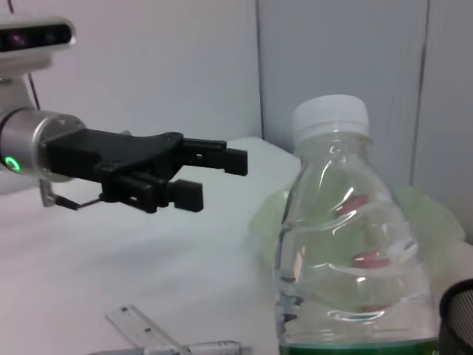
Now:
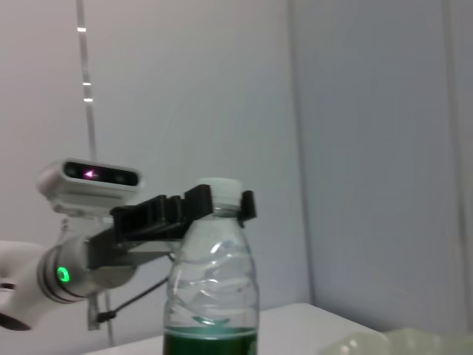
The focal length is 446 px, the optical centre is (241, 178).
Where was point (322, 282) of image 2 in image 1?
[271, 118]
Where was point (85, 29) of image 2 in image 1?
out of view
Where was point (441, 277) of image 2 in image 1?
[388, 126]
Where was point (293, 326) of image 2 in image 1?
hidden
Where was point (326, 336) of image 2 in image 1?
[270, 174]
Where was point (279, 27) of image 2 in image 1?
out of view
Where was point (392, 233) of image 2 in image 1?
[346, 76]
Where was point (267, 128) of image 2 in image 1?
out of view
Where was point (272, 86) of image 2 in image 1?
out of view
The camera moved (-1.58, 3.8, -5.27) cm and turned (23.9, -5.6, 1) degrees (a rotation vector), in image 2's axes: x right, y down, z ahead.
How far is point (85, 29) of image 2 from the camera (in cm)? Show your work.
Match in image 1: out of view, so can't triangulate
Depth ≈ 79.0 cm
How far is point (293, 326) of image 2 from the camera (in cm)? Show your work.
Match in image 1: hidden, so can't triangulate
Depth ≈ 79.3 cm
